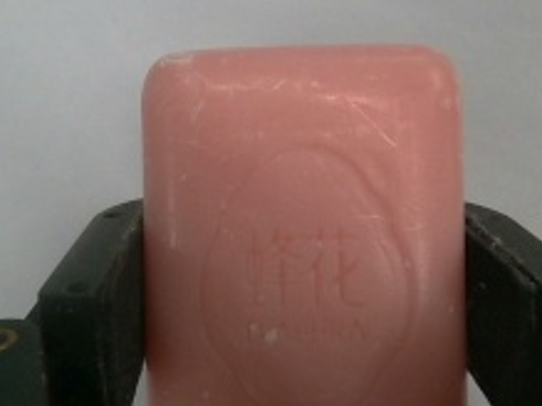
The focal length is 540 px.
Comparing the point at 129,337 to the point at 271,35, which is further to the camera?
the point at 271,35

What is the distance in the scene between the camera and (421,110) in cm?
7.3

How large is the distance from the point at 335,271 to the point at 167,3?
0.304ft

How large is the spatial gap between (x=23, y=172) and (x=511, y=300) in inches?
4.44

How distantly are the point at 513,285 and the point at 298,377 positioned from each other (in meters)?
0.030

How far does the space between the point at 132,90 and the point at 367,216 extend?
8.3cm

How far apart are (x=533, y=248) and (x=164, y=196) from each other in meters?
0.051

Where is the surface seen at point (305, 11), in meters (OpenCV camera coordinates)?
(0.008, -0.047, 0.133)

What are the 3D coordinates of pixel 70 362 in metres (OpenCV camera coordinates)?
(-0.024, 0.019, 0.064)

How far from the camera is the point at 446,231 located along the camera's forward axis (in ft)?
0.244

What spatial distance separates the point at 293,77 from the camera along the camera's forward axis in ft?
0.239

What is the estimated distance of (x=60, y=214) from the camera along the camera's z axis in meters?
0.131

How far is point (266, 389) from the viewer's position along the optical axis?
0.072m

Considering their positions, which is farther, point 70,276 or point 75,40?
point 75,40

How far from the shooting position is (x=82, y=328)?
6.3 cm

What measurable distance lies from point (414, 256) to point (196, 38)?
8.6 centimetres

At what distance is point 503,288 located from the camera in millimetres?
72

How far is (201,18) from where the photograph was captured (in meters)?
0.134

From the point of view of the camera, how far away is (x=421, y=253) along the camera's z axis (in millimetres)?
73

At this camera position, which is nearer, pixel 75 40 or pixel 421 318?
pixel 421 318

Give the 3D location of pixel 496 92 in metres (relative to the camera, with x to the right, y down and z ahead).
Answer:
(0.054, -0.026, 0.131)
